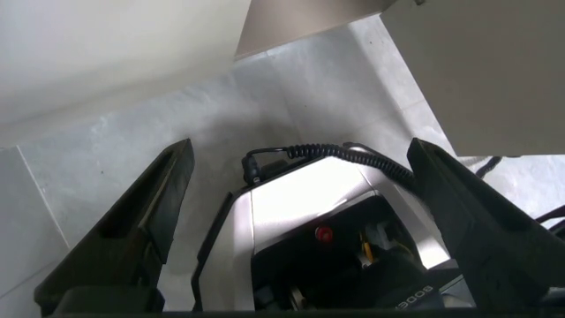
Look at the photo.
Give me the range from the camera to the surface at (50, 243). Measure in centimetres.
Close to 53.9 centimetres.
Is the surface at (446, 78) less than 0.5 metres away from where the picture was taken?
No
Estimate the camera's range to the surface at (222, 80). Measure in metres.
Roughly 0.659 metres.
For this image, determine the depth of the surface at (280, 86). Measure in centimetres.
I'd estimate 69.8 centimetres.
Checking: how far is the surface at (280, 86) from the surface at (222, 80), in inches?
Around 5.4 inches.
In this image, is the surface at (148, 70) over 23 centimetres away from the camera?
Yes
